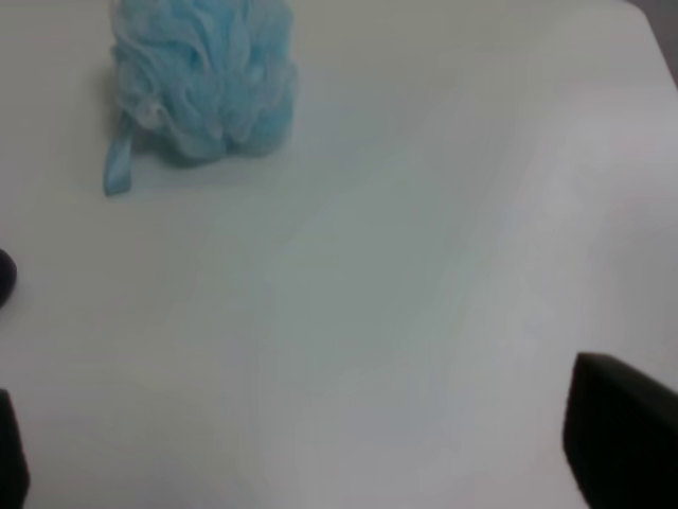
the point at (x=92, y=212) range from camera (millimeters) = 438
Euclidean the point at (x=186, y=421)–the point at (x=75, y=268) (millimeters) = 129
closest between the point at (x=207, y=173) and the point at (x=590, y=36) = point at (x=207, y=173)
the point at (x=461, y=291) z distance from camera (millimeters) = 415
